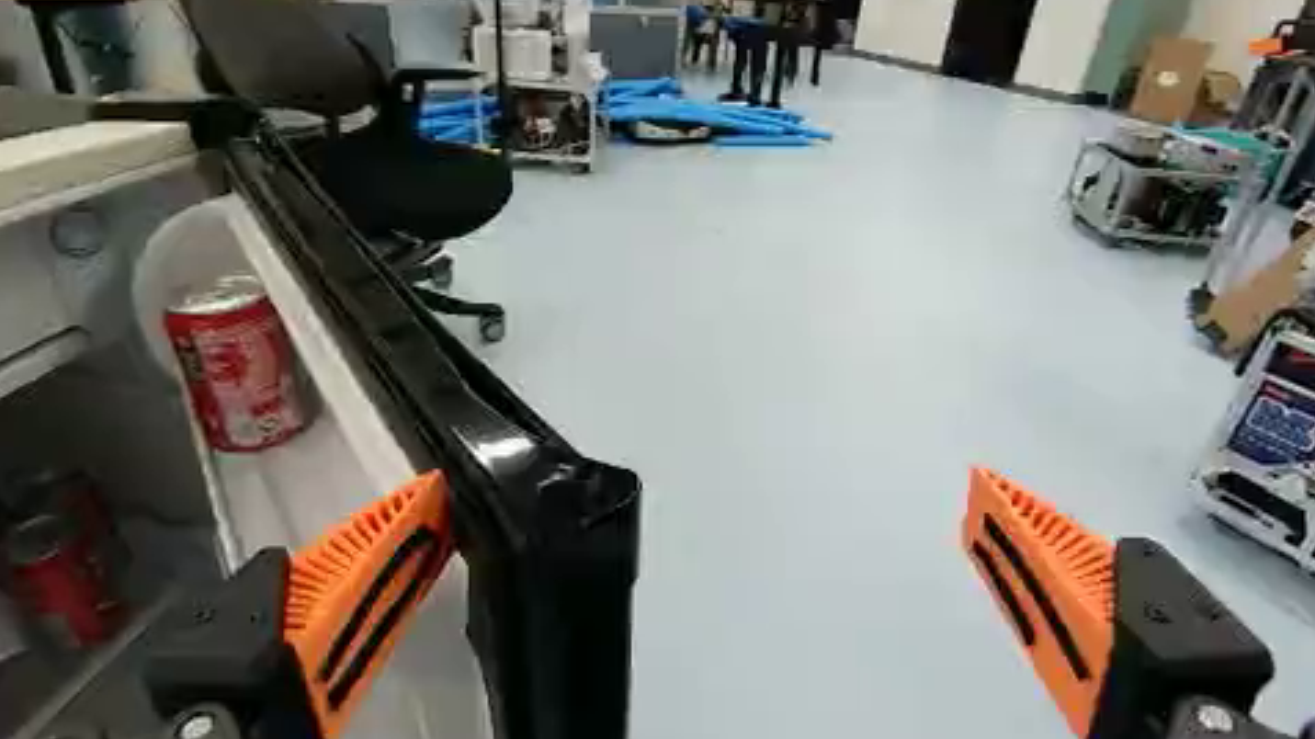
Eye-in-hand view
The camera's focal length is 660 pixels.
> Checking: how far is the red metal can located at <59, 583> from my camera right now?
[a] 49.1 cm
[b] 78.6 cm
a
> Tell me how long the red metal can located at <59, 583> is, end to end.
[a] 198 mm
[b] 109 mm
b
